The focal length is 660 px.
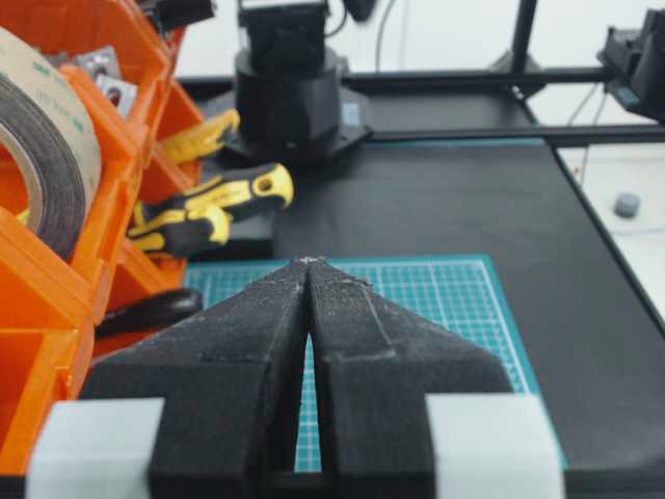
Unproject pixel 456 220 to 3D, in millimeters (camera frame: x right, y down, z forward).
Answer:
(139, -25, 673)

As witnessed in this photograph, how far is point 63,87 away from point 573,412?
0.419m

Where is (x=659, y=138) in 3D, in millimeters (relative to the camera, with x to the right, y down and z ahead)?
(423, -133, 821)

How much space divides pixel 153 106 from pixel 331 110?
1.376 ft

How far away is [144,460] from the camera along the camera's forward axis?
2.43 inches

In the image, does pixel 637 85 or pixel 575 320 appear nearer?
pixel 575 320

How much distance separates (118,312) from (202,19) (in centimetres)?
18.7

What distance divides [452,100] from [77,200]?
0.720 meters

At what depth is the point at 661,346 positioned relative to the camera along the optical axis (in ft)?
1.785

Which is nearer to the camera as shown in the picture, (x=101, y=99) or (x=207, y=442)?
(x=207, y=442)

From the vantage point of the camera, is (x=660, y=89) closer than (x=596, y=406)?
No

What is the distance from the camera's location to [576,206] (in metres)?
0.697

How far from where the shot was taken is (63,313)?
0.686 feet

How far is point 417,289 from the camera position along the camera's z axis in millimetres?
590

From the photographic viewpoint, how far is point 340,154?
0.745 meters

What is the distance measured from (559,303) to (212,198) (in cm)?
34.3

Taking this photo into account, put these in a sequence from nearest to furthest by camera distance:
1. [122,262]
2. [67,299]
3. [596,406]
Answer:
[67,299] → [122,262] → [596,406]

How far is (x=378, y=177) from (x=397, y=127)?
0.122 m

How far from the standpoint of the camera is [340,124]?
78.3cm

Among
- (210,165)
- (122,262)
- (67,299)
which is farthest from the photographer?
(210,165)

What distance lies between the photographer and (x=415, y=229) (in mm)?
662

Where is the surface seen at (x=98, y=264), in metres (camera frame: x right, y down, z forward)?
(-0.080, 0.007, 0.238)

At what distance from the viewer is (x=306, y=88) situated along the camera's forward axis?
0.707m
